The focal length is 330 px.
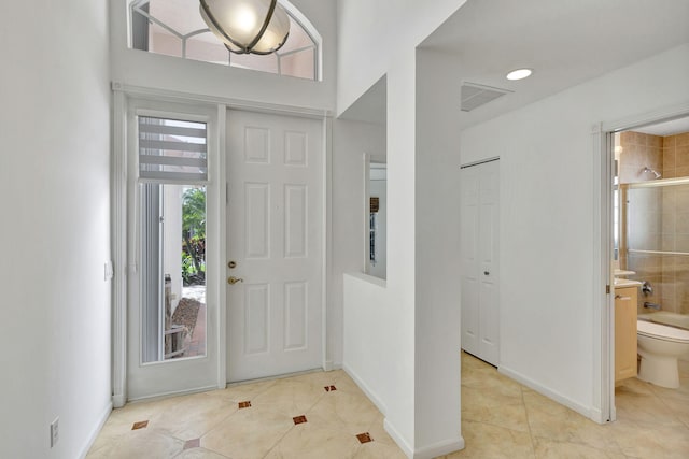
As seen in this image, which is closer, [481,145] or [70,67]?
[70,67]

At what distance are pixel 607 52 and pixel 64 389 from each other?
3424mm

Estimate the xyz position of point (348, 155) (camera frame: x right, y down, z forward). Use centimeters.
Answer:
(4, -69, 306)

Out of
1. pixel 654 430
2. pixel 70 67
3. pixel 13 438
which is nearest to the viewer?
pixel 13 438

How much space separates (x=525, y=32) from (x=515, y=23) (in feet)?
0.43

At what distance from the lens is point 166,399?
2520 mm

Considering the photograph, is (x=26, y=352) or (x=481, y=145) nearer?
(x=26, y=352)

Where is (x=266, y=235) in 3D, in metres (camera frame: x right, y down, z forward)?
(-0.68, 0.06, 2.86)

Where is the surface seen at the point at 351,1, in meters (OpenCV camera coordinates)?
(0.06, -1.89, 2.72)

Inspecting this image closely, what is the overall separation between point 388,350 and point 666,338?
2351 millimetres

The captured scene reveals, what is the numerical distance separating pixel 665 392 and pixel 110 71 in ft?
16.0

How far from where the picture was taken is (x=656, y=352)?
2727mm

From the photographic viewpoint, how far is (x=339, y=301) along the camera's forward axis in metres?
3.03

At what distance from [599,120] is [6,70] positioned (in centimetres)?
311

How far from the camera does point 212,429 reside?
2.13 meters

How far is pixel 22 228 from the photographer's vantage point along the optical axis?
129 cm

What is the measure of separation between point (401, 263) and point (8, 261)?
1.76 metres

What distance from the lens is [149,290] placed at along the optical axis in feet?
8.39

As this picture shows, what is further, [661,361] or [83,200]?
[661,361]

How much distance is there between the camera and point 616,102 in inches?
83.4

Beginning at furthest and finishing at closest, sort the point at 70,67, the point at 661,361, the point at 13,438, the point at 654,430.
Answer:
the point at 661,361, the point at 654,430, the point at 70,67, the point at 13,438

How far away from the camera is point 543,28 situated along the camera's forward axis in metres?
1.63

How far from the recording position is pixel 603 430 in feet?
6.95
